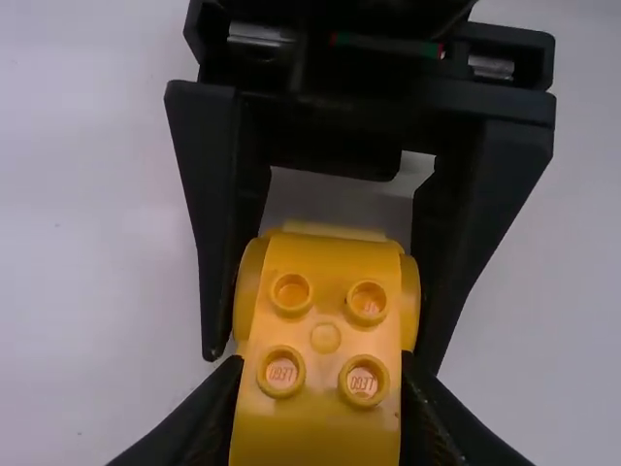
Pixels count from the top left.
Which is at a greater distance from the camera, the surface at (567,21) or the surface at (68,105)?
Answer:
surface at (567,21)
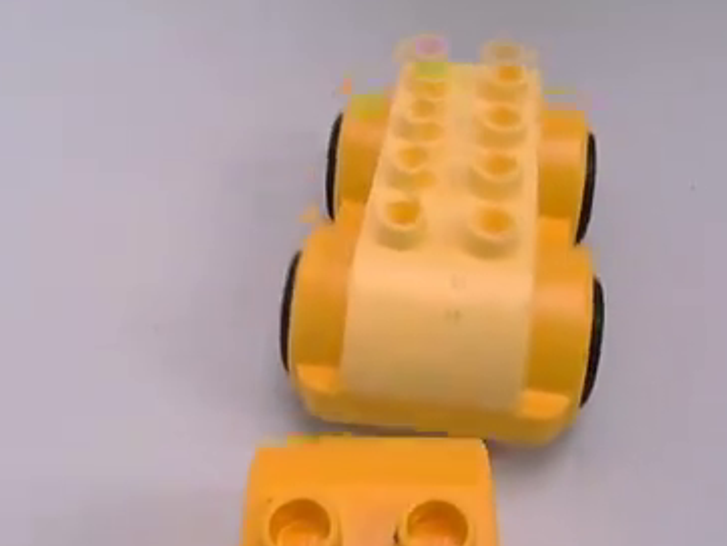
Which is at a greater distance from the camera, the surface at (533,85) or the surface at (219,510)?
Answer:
surface at (533,85)
